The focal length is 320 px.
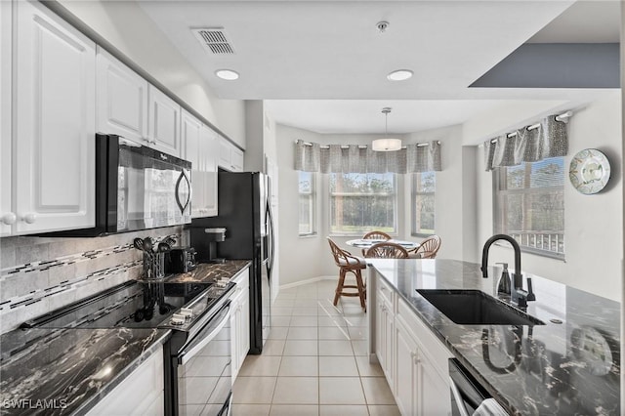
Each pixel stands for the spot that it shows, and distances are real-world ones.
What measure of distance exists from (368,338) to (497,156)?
3.12 metres

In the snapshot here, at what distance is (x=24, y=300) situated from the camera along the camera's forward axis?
131 centimetres

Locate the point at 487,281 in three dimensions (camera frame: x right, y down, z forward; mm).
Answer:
(1162, 489, 2139)

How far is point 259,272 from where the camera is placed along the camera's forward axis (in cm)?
305

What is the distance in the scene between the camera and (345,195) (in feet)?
20.7

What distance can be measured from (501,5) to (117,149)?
1913 millimetres

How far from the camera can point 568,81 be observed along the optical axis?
8.73 feet

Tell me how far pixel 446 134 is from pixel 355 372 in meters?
4.32

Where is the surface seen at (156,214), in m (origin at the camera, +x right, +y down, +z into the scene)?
(-0.80, 0.03, 1.66)

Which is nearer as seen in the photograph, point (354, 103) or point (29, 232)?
point (29, 232)

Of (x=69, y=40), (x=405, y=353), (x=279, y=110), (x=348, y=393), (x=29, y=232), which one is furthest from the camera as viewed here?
(x=279, y=110)

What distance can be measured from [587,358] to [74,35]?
2.16 metres

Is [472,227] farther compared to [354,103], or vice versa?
[472,227]

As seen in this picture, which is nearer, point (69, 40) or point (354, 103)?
point (69, 40)

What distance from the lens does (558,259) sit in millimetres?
3475

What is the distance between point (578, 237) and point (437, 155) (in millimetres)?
2731

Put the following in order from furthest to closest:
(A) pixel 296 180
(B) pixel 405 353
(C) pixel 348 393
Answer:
1. (A) pixel 296 180
2. (C) pixel 348 393
3. (B) pixel 405 353

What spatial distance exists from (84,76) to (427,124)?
510 centimetres

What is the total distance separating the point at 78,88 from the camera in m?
1.23

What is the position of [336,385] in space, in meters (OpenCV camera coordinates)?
(0.19, 1.39, 2.54)

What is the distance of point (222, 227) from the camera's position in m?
3.02

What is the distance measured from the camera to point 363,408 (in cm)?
224

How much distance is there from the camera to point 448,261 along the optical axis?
9.65 ft
